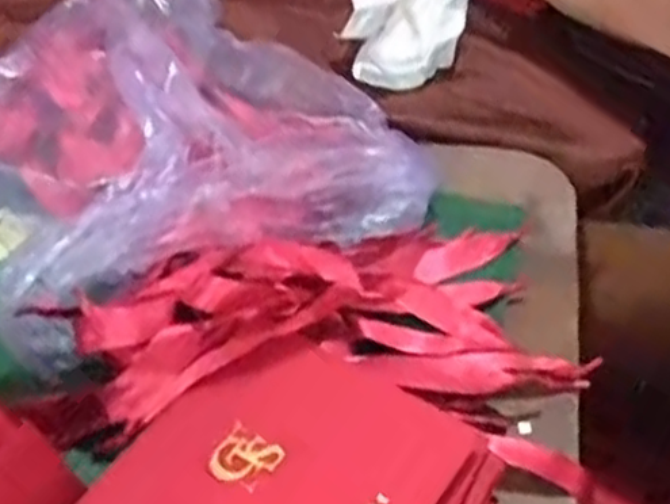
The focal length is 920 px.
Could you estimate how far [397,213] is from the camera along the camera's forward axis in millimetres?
515

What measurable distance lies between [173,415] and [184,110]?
0.610ft

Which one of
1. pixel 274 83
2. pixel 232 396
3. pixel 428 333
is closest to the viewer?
pixel 232 396

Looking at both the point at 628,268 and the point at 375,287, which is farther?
the point at 628,268

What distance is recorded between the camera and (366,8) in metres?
0.70

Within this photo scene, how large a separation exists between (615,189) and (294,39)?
0.27m

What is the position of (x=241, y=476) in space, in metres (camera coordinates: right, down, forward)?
(-0.043, 0.103, 0.429)

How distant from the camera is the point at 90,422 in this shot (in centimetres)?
48.5

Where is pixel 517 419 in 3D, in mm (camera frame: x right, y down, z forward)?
(98, 90, 491)

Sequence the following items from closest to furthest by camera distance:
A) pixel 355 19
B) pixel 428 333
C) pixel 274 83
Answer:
pixel 428 333 < pixel 274 83 < pixel 355 19

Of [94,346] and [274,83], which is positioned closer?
[94,346]

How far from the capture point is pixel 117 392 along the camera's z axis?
0.49 metres

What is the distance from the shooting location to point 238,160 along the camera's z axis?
524 mm

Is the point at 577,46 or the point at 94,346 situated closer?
the point at 94,346

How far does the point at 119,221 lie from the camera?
0.49 meters

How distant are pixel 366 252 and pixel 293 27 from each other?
0.841 feet

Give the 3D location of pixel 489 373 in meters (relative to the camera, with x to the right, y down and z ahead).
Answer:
(0.081, 0.064, 0.480)

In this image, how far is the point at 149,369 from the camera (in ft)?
1.60

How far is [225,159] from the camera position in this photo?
523 mm

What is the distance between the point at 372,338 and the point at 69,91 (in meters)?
0.28

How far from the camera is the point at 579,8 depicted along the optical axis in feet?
2.27

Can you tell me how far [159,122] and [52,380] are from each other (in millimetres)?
155

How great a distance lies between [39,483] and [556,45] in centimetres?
52.9
